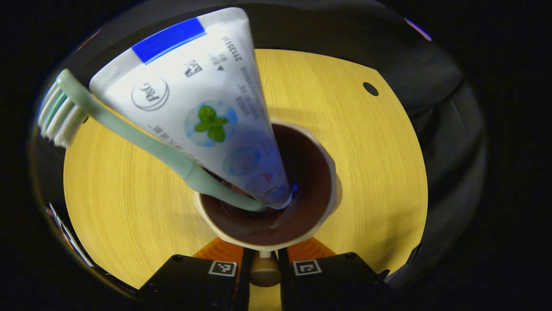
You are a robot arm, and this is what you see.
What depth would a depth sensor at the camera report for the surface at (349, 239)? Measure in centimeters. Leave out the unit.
28
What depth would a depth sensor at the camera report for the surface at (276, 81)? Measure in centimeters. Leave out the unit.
36
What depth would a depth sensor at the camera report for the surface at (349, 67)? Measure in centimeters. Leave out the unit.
43
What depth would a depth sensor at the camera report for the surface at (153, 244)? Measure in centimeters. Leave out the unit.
21
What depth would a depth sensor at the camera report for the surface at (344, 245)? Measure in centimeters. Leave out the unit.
27
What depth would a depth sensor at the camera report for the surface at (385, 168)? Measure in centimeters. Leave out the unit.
35
